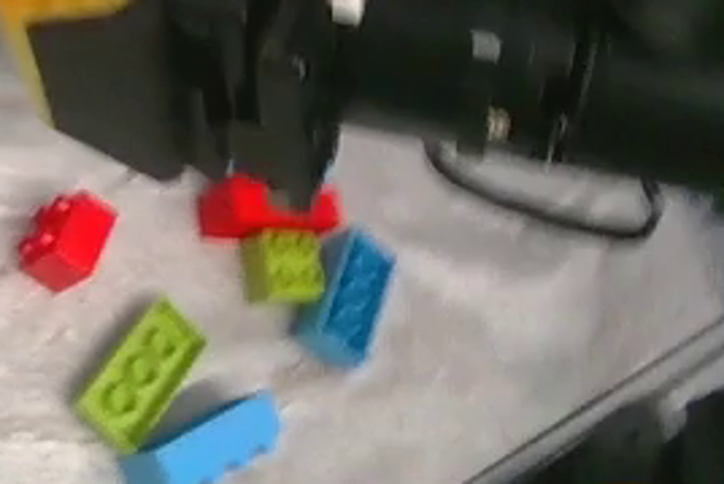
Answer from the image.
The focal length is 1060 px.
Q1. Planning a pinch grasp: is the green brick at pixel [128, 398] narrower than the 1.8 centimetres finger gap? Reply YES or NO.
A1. NO

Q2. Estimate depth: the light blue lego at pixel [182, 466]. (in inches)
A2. 16.3 inches or so.

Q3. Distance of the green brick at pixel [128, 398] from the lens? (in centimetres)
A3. About 43.7 centimetres.

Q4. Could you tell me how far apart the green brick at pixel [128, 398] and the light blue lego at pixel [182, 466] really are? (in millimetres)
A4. Roughly 38 millimetres in a straight line.

